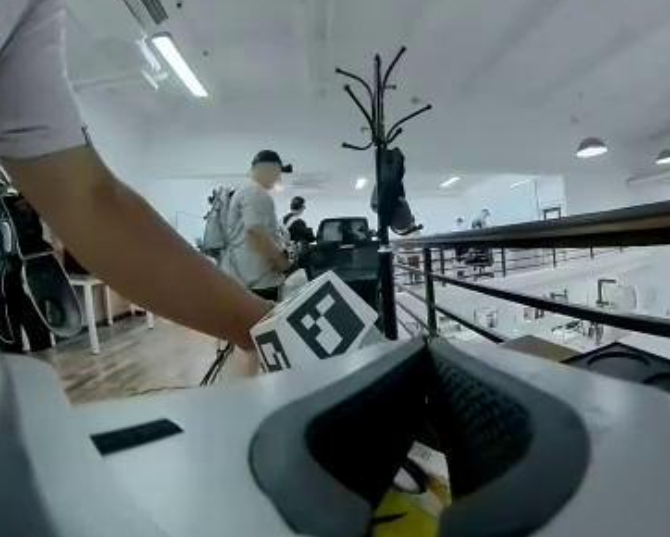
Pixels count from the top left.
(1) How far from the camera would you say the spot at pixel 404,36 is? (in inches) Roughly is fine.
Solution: 120 in
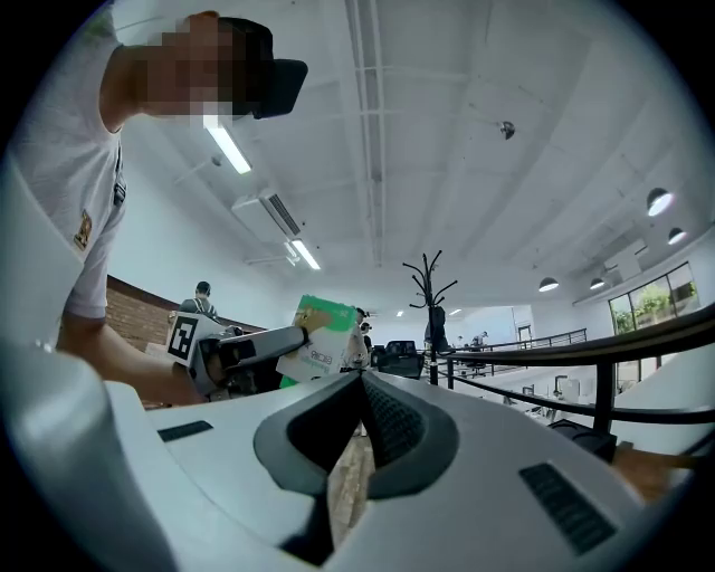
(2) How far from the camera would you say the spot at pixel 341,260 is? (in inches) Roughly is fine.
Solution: 212 in
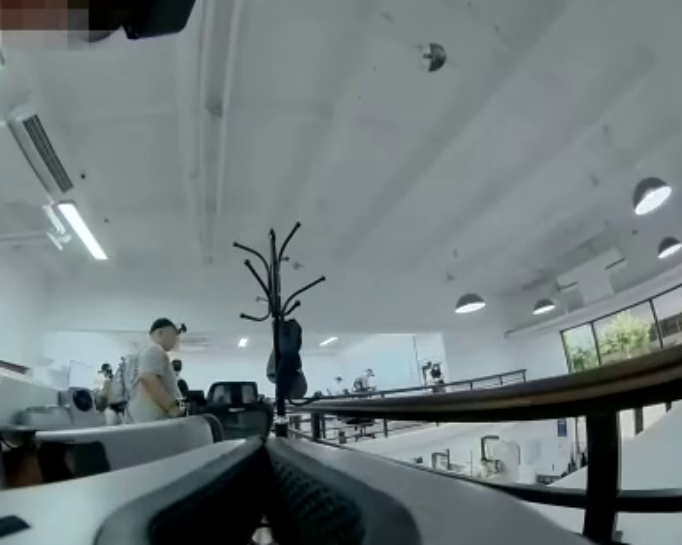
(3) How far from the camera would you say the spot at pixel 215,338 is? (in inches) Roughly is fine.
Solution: 189 in
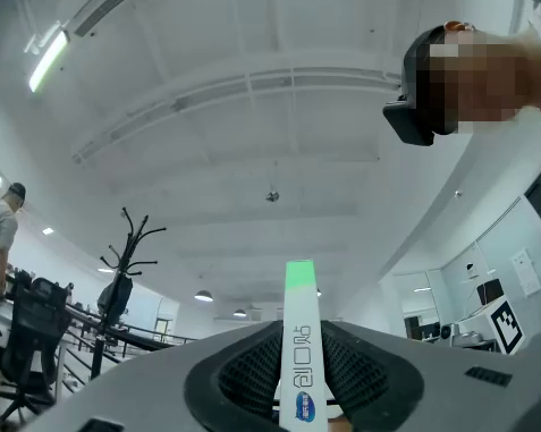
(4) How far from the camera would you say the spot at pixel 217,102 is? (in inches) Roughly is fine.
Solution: 92 in
